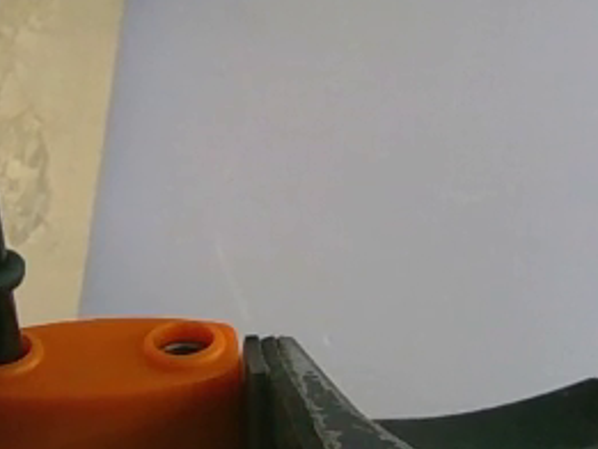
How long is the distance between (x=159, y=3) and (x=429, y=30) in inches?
8.05

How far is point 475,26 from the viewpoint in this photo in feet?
2.295

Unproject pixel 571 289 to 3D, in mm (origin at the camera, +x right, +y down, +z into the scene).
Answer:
(173, 41, 671)

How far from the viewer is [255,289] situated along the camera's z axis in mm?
712

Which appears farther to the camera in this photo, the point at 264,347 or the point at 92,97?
the point at 92,97

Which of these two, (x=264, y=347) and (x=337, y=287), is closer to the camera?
(x=264, y=347)

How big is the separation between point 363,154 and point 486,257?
0.109m

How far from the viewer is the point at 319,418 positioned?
0.345 ft

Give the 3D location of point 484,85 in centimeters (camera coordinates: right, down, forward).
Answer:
(12.4, -9.6, 69.5)

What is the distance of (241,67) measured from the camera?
72.9cm

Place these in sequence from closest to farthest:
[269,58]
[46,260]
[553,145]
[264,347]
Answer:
1. [264,347]
2. [46,260]
3. [553,145]
4. [269,58]

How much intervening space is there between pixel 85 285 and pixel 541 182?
33.3 cm

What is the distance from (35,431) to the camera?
0.133m

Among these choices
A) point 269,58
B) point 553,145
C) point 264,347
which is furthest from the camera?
point 269,58

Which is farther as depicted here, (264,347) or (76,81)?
(76,81)

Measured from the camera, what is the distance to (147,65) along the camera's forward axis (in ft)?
2.436

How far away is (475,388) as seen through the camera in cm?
67.7

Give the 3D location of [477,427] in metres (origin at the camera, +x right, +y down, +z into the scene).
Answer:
(0.040, 0.047, 0.240)

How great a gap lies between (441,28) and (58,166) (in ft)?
0.929

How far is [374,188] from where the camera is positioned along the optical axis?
70.3 cm

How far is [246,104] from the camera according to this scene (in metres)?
0.726

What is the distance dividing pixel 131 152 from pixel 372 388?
0.246 m

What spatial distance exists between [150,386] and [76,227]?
559mm
